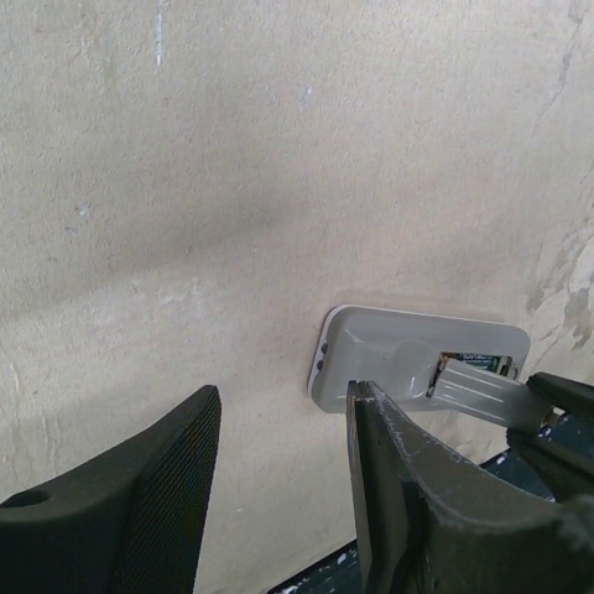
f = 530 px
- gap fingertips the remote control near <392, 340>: 3.9 in
